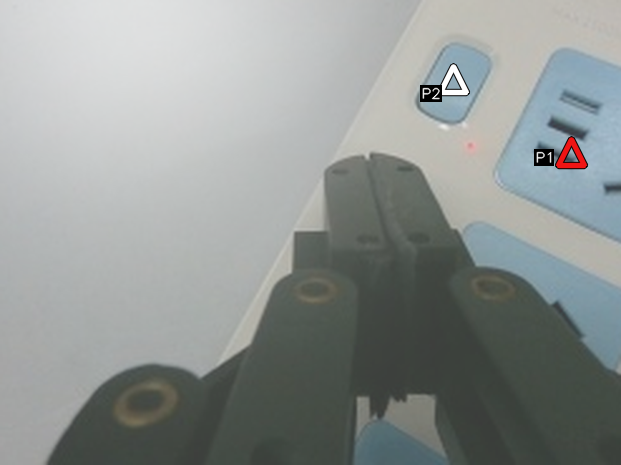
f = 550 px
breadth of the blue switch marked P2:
11 mm.
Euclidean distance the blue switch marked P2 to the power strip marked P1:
28 mm.
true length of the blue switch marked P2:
18 mm.
